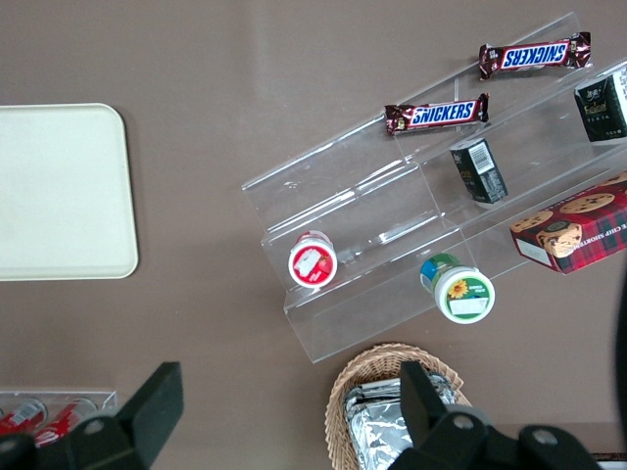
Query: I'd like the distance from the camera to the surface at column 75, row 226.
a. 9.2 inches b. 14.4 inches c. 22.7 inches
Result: c. 22.7 inches
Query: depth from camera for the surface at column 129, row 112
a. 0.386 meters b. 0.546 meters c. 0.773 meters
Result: b. 0.546 meters
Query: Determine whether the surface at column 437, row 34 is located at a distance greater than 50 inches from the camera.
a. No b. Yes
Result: a. No
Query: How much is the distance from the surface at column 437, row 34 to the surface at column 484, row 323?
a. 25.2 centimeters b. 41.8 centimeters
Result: b. 41.8 centimeters
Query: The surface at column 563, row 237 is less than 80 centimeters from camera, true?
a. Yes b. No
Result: a. Yes
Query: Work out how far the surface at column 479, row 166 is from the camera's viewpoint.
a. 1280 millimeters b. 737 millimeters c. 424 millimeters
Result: c. 424 millimeters
